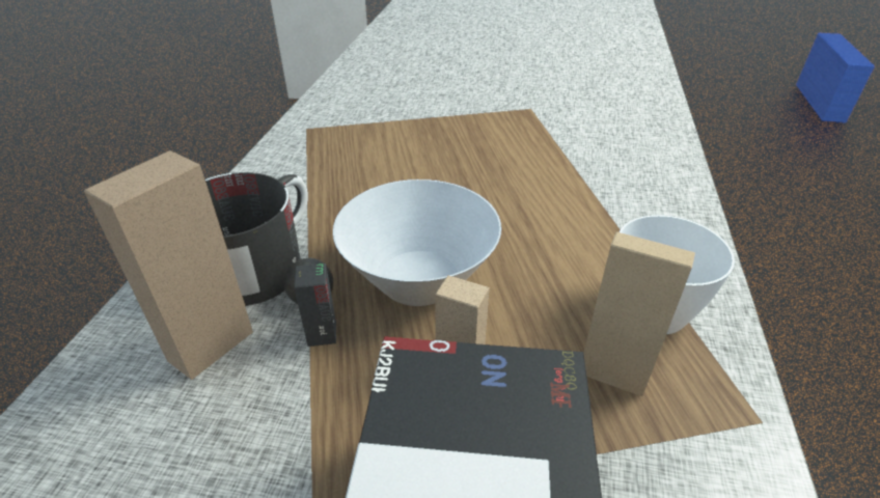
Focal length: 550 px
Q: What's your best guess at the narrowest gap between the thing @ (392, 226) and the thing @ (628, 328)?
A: about 8.7 centimetres
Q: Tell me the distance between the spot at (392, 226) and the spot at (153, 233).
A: about 21.3 centimetres
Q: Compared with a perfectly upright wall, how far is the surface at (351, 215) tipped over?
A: about 27 deg
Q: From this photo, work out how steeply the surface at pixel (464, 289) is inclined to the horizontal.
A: about 0 deg
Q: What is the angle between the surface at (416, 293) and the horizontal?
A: about 60 deg
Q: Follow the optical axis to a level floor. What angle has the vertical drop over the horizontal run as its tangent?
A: about 39 deg
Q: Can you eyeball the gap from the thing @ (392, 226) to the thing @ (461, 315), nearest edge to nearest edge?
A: about 0.7 centimetres
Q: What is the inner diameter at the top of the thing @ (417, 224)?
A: about 13.2 centimetres
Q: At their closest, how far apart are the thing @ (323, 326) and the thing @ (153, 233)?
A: about 4.3 centimetres
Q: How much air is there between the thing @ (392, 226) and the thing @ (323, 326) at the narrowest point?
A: about 1.6 centimetres
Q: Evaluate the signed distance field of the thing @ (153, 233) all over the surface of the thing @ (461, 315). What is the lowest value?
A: about 14.6 centimetres
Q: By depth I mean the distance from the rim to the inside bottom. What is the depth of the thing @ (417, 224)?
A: about 5.6 centimetres
